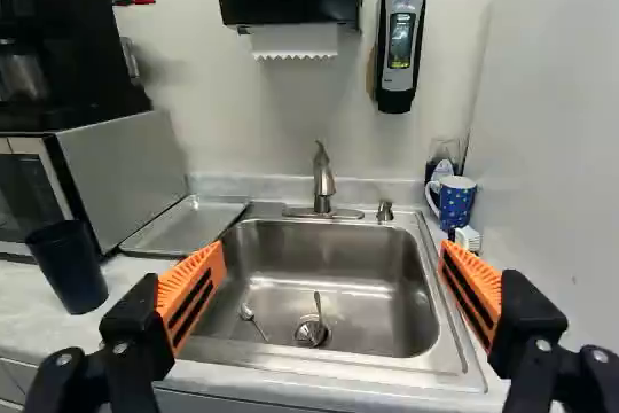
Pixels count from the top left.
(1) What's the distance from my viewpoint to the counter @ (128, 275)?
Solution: About 61.9 cm
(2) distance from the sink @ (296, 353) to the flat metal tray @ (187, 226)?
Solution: About 54.1 cm
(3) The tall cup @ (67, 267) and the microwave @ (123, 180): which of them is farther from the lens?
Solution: The microwave
